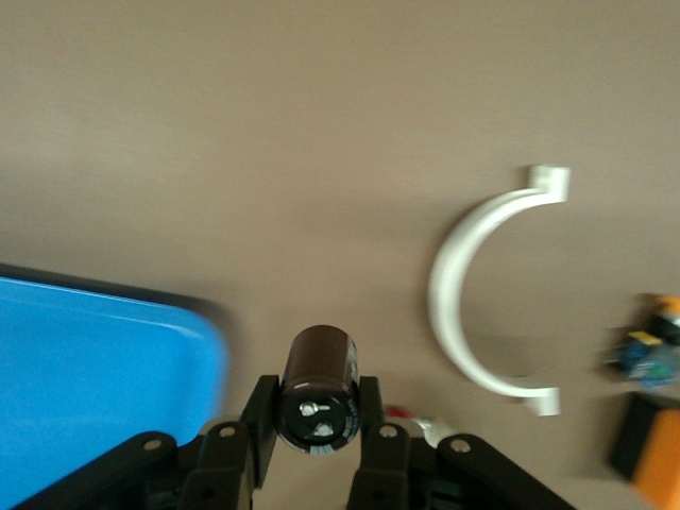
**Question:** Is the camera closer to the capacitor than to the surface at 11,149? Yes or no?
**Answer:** yes

